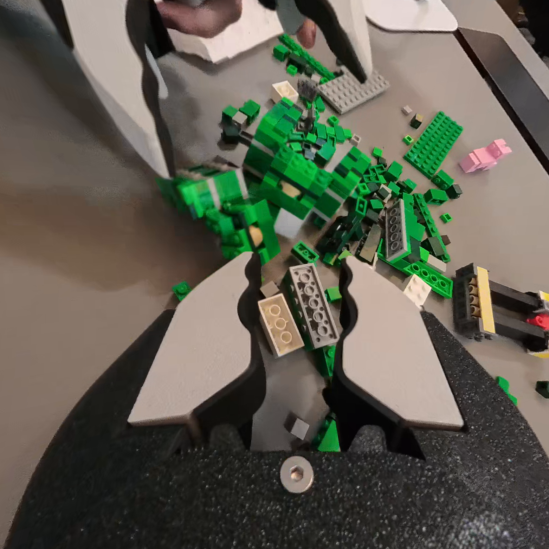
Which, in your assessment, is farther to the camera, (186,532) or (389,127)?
(389,127)

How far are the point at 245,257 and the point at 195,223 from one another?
0.074m

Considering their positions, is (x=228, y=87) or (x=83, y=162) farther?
(x=228, y=87)

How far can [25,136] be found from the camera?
0.180 meters

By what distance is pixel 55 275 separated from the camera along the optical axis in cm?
15.4

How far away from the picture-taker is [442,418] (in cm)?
5.8

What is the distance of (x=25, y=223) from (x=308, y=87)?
218mm

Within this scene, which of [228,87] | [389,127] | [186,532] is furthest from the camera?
[389,127]

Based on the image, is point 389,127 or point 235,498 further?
point 389,127

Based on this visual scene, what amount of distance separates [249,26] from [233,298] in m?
0.279

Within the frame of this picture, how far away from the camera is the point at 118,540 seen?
4.3cm

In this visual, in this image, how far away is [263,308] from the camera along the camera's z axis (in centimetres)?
16.1

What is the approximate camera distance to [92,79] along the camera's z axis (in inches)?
4.90

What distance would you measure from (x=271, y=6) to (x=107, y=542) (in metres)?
0.216

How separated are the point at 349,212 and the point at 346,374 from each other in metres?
0.154

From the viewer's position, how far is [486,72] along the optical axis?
35.3cm

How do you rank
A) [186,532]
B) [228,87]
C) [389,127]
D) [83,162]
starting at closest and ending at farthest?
1. [186,532]
2. [83,162]
3. [228,87]
4. [389,127]

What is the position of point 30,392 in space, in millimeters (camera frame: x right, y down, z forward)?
(-105, 52, 133)

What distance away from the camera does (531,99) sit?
13.92 inches

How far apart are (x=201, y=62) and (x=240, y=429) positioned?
26.8 centimetres

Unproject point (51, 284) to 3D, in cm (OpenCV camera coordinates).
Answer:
(-10.9, 0.5, 15.2)

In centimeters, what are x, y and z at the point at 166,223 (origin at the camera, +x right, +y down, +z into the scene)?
(-6.3, -3.0, 17.7)

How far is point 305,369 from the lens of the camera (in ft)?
0.525
